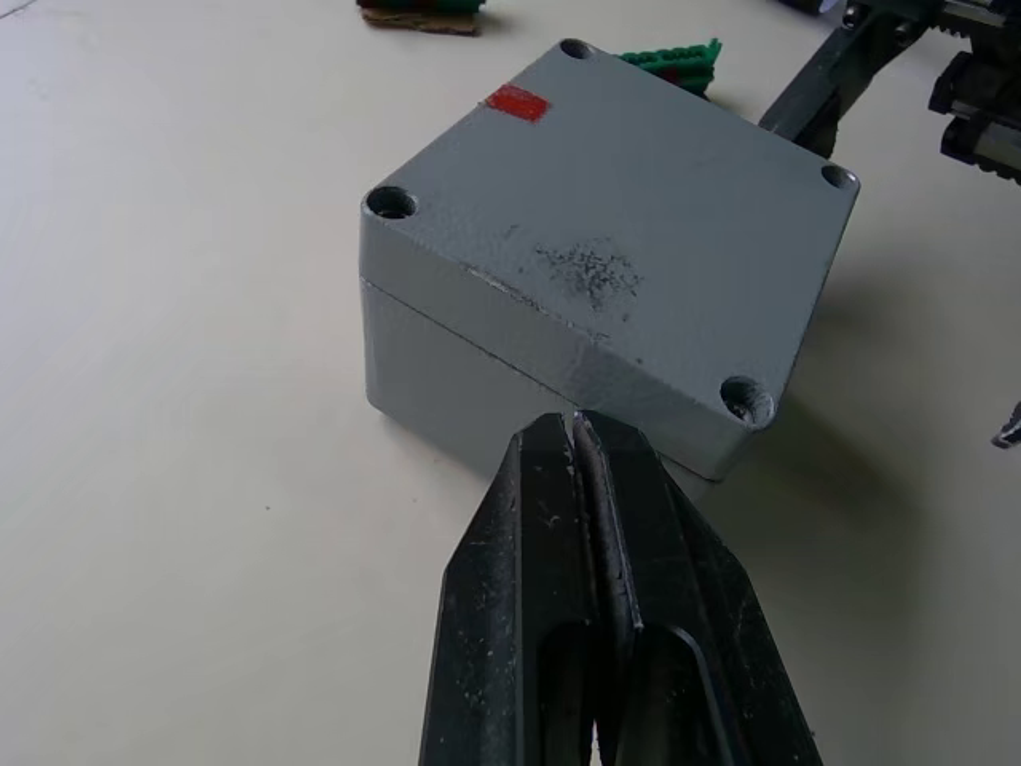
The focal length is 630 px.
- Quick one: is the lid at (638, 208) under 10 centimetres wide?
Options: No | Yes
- Yes
